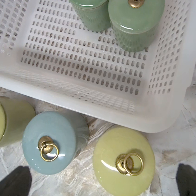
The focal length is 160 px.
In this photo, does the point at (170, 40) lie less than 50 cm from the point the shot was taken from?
Yes.

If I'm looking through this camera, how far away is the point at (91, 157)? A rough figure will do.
30 cm.

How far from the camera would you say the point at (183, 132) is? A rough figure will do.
27 cm.

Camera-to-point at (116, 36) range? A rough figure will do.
25 cm.

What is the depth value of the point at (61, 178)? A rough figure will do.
30 cm.

